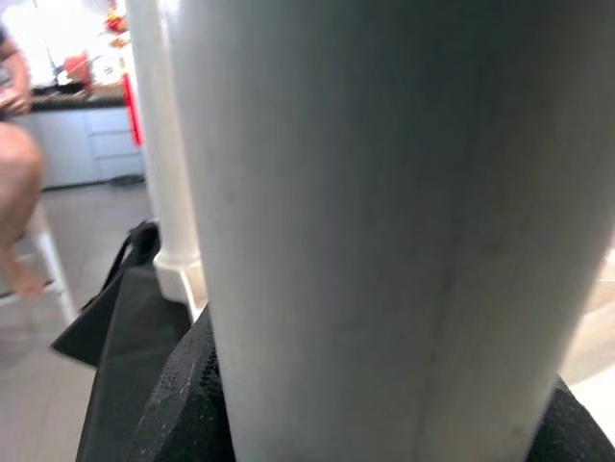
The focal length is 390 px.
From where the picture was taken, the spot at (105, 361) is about 29.2 cm away.
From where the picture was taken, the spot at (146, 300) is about 35.8 cm away.
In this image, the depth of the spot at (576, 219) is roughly 4.5 cm.
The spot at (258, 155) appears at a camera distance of 4.4 cm.
